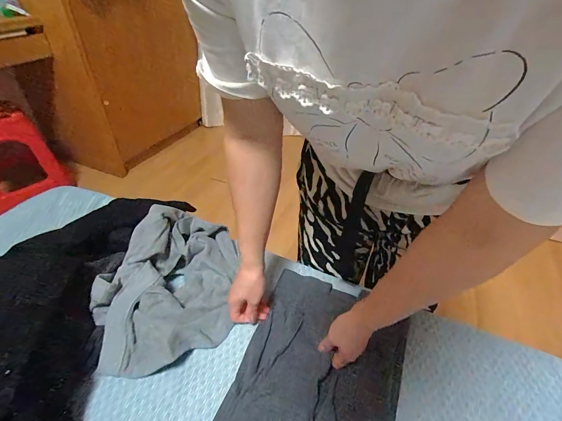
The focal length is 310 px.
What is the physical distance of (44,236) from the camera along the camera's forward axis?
1.818ft

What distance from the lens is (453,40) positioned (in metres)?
0.18

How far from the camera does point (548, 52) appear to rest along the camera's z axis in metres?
0.16

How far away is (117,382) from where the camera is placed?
0.47 m

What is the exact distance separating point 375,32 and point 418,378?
50.0cm

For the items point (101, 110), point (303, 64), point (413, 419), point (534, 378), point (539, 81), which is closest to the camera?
point (539, 81)

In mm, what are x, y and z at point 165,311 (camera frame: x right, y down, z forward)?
(-191, 168, 510)

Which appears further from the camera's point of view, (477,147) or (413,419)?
(413,419)

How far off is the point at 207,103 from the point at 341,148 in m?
2.11

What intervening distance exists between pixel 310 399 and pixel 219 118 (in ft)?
6.96

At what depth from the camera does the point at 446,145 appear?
241mm

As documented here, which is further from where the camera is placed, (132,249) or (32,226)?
(32,226)

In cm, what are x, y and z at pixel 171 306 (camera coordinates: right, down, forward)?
(-18.4, 16.2, 51.7)

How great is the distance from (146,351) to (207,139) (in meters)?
1.99

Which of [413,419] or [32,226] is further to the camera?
[32,226]

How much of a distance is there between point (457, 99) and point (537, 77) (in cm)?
4.2

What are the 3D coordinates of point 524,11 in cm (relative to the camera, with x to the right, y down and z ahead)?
(12.4, -10.2, 15.7)

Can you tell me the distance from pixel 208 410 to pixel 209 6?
50.1 centimetres

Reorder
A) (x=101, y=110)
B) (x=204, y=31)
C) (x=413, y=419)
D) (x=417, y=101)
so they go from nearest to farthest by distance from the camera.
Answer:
(x=417, y=101)
(x=204, y=31)
(x=413, y=419)
(x=101, y=110)

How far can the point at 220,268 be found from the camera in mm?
601

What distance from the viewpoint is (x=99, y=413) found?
0.44m

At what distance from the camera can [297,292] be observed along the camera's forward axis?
589 mm

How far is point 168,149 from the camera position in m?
2.15
